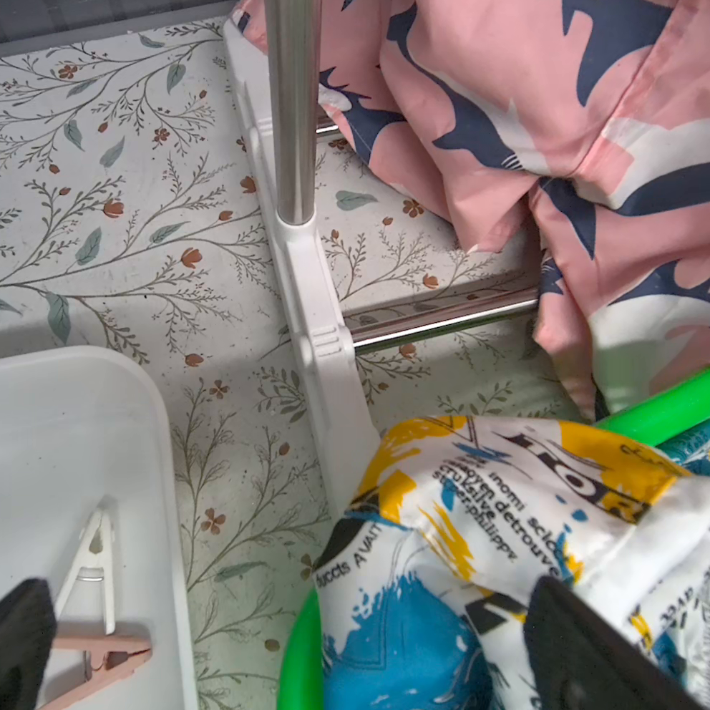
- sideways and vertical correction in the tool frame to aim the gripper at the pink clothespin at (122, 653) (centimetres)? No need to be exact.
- left by 8 centimeters and down by 17 centimeters
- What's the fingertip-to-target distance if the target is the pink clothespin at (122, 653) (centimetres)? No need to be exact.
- around 21 centimeters
